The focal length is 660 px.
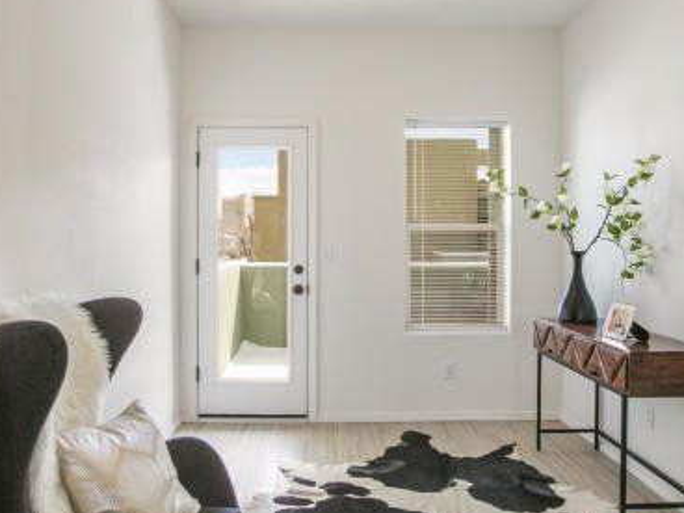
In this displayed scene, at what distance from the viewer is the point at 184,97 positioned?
4466 mm

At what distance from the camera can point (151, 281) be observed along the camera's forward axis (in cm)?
367

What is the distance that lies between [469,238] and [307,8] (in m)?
1.89

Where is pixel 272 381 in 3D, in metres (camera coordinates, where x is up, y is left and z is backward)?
(-0.86, 0.48, -4.57)

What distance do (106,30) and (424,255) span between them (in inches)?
102

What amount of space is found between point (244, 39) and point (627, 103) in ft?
8.08

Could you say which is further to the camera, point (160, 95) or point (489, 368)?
point (489, 368)

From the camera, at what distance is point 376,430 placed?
14.3 feet

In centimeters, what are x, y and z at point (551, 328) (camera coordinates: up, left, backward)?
(-40, -116, -373)

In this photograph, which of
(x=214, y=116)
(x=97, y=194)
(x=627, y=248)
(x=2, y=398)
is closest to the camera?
(x=2, y=398)

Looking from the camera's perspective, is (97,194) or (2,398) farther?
(97,194)

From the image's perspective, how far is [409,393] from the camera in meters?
4.59

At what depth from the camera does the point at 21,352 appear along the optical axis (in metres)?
1.44

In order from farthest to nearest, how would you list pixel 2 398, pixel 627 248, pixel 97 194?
pixel 627 248 > pixel 97 194 > pixel 2 398

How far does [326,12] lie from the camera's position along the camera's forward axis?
417 cm

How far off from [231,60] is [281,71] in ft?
1.15

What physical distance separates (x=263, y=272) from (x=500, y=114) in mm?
1965

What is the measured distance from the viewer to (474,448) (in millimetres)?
3973

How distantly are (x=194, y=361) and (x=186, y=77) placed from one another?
194 cm

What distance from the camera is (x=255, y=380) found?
457 centimetres

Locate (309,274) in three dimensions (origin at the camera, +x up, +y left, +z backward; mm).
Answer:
(-116, 225, -4519)

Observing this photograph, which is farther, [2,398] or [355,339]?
[355,339]

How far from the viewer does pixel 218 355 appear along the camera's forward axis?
4522 millimetres
